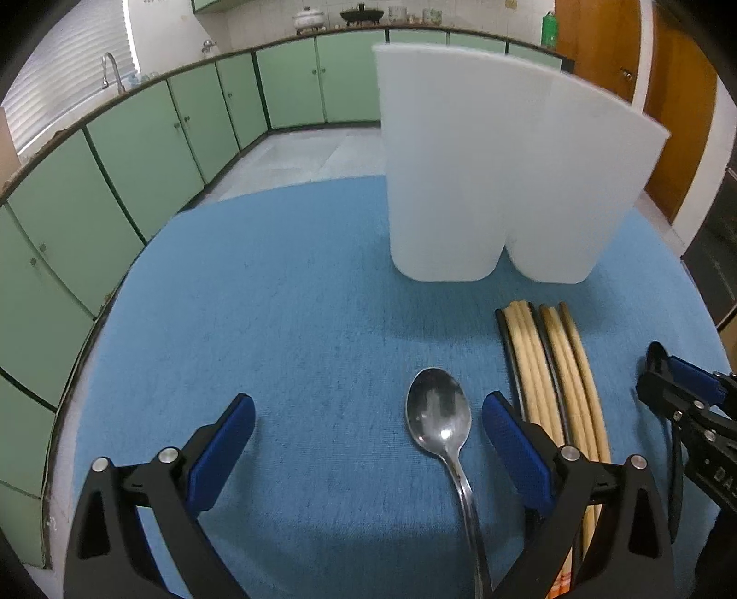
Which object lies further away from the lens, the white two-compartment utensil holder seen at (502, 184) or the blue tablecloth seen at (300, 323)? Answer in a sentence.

Measured from the camera, the farther of the white two-compartment utensil holder seen at (502, 184) and the blue tablecloth seen at (300, 323) is the blue tablecloth.

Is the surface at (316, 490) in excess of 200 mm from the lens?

no

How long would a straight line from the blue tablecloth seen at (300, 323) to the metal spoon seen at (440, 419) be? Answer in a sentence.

Between the blue tablecloth seen at (300, 323) and the metal spoon seen at (440, 419), the distance is 8.9 cm.

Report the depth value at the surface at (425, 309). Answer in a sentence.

In this image, the depth of the surface at (425, 309) is roughly 15.2 cm.

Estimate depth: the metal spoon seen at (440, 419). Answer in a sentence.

Relative to the camera, the metal spoon seen at (440, 419) sits at a depth of 11.2 cm.

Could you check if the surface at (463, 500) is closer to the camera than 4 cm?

no

